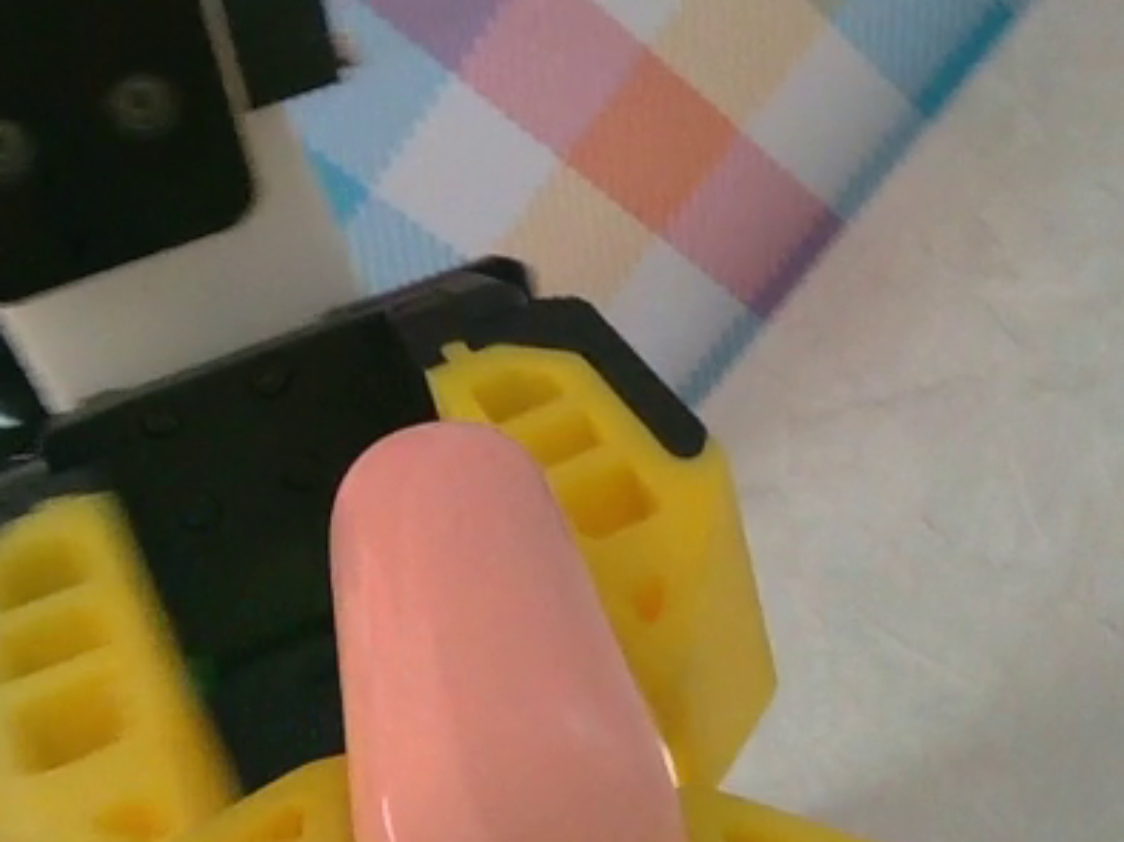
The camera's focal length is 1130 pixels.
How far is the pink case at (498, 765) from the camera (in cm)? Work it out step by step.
True span ~ 2.1 cm
Edge pixels: (350, 778), (669, 752)
Apparent span = sqrt((669 - 350)**2 + (778 - 752)**2) = 320 px
Distance from the camera = focal length * true span / apparent span = 1130 * 2.1 / 320 = 7.4 cm
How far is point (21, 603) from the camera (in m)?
0.13
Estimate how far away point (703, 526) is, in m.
0.12
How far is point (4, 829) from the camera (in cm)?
10.2
